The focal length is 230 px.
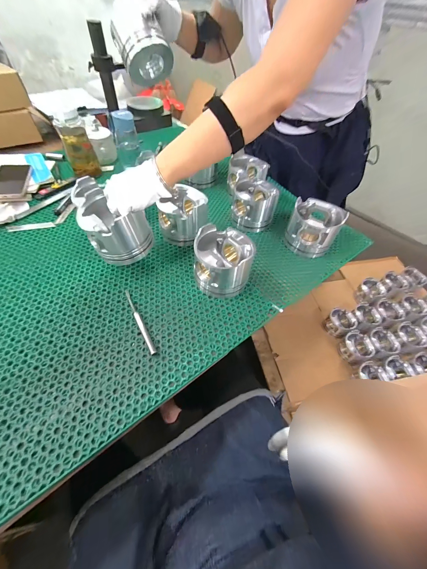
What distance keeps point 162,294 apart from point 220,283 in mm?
117

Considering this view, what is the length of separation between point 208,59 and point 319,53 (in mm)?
511

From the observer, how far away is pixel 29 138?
0.801 meters

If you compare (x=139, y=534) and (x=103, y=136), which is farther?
(x=103, y=136)

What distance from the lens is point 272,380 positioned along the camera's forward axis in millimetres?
918

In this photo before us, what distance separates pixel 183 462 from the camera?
46.6cm

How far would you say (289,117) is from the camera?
0.640m

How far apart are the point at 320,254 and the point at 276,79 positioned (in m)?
0.376

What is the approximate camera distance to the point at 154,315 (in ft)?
1.418

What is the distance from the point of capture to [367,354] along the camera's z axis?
95.0 centimetres

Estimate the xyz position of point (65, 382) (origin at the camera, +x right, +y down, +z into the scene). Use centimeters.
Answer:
(-22.6, 15.0, 35.5)

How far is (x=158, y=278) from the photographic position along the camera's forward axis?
0.485 meters

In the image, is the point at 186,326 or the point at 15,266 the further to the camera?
the point at 15,266

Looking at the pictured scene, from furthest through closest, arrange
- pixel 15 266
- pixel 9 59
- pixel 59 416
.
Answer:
pixel 9 59
pixel 15 266
pixel 59 416

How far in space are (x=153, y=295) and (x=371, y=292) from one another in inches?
44.12

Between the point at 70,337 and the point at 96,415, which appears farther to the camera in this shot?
the point at 70,337

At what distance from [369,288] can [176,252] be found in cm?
106.9

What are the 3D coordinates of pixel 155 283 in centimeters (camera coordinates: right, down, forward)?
(-11.8, -0.2, 47.7)

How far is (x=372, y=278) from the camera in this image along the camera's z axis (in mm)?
1157

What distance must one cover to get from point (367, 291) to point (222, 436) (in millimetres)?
998

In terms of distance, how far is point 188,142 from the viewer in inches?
14.37

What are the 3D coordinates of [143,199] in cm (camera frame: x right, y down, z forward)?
(-11.6, -14.1, 38.5)

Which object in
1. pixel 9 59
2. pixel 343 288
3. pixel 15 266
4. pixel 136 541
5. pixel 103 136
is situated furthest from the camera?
pixel 9 59
